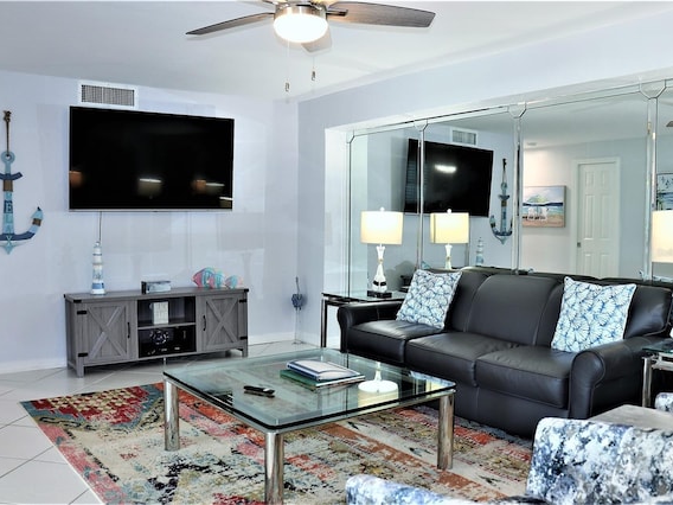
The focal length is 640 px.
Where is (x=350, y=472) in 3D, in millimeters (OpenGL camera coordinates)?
(66, -1067, -3114)

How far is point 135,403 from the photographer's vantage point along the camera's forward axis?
4248 mm

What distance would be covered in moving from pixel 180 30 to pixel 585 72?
253 cm

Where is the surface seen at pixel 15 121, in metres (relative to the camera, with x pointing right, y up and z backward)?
(-2.58, 1.05, -5.09)

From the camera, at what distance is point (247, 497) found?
282 centimetres

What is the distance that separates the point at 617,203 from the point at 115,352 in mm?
3896

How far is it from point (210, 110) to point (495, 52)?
2.76 meters

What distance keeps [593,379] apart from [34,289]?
4287 millimetres

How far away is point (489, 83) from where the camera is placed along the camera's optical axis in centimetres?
456

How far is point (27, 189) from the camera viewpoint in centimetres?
517

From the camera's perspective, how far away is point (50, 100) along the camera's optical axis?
205 inches

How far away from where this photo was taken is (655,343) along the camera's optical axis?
3.47 metres

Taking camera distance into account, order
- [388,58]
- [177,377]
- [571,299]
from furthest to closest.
1. [388,58]
2. [571,299]
3. [177,377]

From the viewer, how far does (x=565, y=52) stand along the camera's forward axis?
13.4 ft

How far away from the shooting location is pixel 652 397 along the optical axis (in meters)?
3.45

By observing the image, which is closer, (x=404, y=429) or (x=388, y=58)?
(x=404, y=429)

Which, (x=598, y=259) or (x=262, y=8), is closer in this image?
(x=262, y=8)

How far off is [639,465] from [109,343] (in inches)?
169

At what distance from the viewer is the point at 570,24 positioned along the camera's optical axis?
12.6ft

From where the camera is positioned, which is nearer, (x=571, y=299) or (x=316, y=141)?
(x=571, y=299)

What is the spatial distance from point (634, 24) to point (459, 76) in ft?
4.24

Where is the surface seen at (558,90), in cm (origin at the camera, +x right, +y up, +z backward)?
(146, 106, -426)

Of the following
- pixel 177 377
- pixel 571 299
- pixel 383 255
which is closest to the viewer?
pixel 177 377
